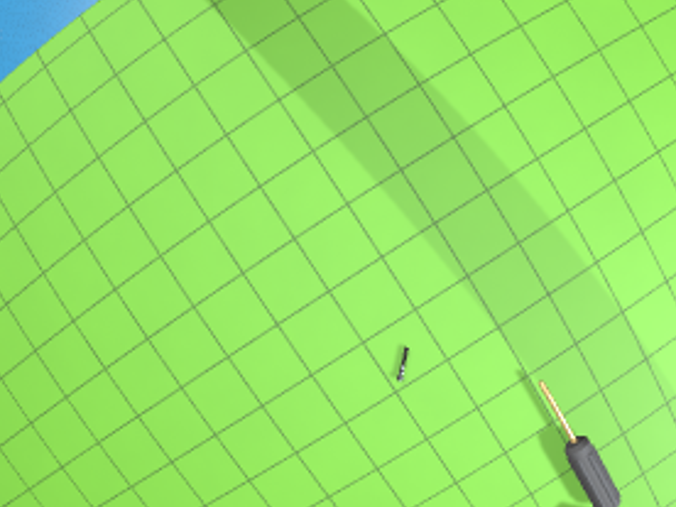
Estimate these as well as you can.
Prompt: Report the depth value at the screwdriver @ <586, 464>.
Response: 15.1 inches

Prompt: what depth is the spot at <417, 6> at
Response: 15.2 inches

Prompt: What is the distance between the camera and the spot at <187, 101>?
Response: 15.5 inches

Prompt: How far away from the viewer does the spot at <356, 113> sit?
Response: 15.4 inches

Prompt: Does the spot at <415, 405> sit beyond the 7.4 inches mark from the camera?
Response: yes

